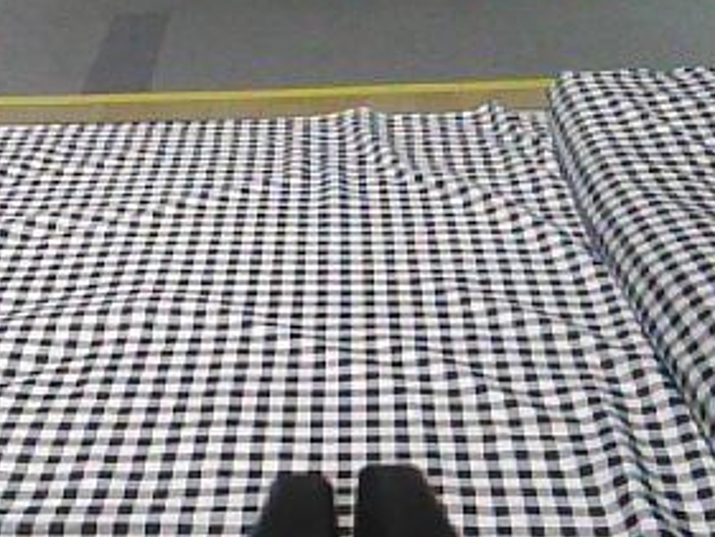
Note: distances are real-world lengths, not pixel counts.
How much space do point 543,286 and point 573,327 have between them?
7.5cm

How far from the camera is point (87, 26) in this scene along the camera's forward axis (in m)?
3.704

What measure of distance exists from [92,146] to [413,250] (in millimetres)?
466

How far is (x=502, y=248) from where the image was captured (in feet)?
3.847

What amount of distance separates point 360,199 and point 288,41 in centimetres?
230.8

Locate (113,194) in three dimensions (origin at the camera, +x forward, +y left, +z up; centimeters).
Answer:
(131.2, 25.5, 7.7)

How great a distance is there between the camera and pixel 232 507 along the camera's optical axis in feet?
2.767

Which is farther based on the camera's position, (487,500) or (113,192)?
(113,192)

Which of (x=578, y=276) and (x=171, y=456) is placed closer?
(x=171, y=456)

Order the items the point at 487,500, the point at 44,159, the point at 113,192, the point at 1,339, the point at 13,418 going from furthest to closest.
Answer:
the point at 44,159
the point at 113,192
the point at 1,339
the point at 13,418
the point at 487,500

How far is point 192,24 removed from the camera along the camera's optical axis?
12.033ft

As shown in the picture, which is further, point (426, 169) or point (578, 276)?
point (426, 169)

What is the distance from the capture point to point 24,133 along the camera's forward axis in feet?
4.874

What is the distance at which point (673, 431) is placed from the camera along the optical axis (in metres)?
0.900

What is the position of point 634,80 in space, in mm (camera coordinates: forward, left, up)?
(1393, -306, 208)

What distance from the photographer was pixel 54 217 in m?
1.262

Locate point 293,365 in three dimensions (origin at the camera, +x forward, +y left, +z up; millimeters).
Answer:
(1001, 51, -77)

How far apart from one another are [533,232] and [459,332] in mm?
198

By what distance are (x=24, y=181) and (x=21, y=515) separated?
584 mm

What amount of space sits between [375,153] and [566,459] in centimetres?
58.5

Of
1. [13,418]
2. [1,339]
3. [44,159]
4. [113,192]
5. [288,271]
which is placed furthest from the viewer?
[44,159]

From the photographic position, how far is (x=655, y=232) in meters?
1.074

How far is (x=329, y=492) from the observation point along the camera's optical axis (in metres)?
0.110
